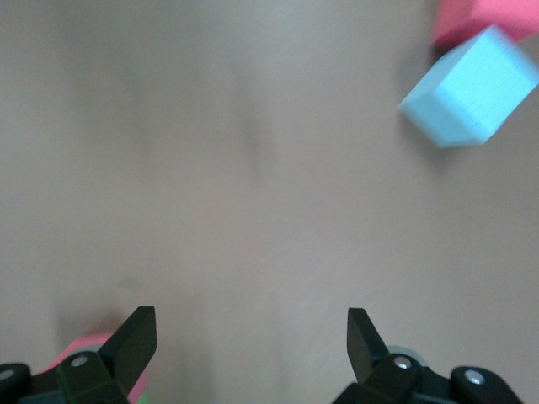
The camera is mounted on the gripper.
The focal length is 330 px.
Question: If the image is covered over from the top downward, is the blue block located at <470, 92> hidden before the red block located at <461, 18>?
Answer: no

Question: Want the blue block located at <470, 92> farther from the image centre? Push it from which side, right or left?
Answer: left

